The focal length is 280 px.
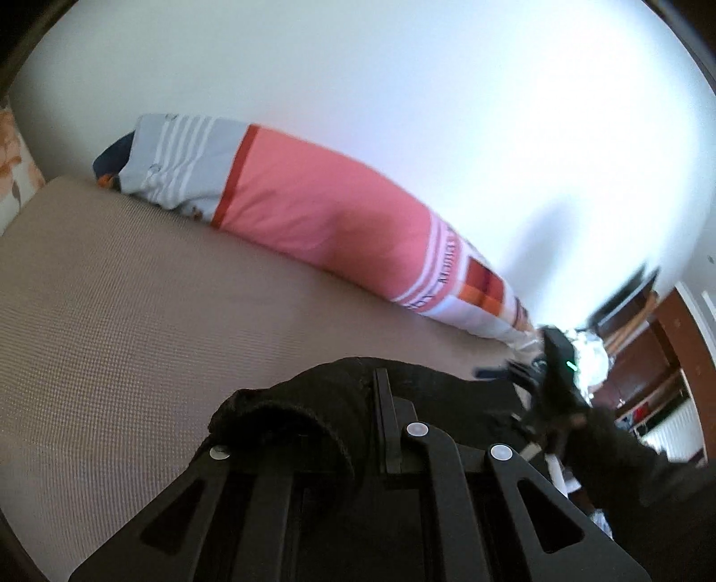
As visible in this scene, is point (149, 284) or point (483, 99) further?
point (483, 99)

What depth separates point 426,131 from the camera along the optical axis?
33.0cm

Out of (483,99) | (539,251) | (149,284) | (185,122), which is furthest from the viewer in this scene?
(539,251)

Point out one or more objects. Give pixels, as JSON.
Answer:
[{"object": "pants", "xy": [287, 403]}]

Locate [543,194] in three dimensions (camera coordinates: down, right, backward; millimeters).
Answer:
(-226, 392, -449)

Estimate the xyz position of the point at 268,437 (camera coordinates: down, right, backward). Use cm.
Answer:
(4.2, -2.7, -7.5)

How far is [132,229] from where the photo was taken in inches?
8.24

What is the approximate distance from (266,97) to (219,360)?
30.2 centimetres

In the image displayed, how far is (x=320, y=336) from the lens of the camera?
308mm

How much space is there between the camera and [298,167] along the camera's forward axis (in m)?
0.284

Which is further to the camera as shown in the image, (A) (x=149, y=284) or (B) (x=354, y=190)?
(B) (x=354, y=190)

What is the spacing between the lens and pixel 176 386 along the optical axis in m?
0.172

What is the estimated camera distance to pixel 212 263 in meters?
0.264

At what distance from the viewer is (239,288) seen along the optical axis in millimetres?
271

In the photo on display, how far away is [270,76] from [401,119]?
0.598 ft

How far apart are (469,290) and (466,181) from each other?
191mm

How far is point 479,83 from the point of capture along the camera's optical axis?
277mm

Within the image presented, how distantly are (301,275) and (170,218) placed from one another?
0.183 m
